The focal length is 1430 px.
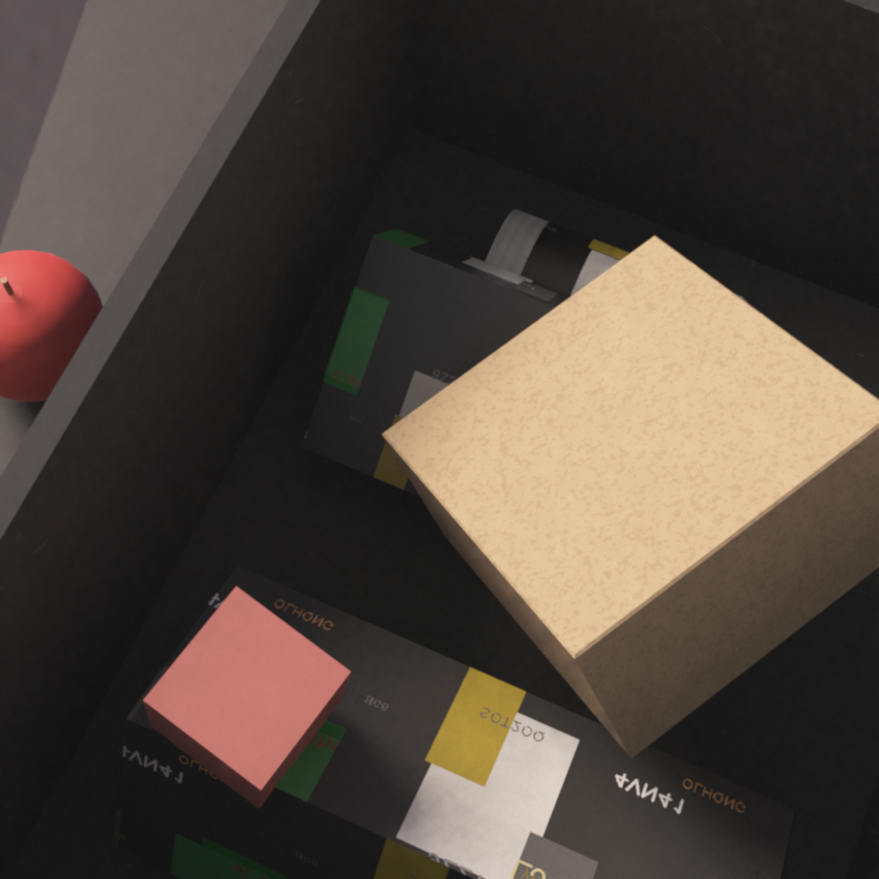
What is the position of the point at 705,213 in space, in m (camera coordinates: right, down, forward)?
(0.114, -0.097, 0.612)

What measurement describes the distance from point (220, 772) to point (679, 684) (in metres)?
0.139

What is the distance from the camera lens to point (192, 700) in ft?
1.339

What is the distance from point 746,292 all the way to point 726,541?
0.809 feet

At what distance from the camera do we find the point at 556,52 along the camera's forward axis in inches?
22.03

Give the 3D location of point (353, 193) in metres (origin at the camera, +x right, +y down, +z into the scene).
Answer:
(-0.036, -0.103, 0.602)

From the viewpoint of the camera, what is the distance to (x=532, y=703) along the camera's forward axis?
483mm

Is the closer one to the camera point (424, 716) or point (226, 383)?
point (424, 716)

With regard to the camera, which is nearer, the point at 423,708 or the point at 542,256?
the point at 423,708

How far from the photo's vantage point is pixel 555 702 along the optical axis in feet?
1.807

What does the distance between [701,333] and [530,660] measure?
0.167m

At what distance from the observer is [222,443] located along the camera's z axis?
56.4cm

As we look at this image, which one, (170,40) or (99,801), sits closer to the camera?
(99,801)

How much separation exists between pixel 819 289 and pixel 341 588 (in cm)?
24.5

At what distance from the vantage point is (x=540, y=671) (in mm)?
555

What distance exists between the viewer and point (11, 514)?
1.312 feet

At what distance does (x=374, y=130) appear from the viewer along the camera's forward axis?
1.946 ft
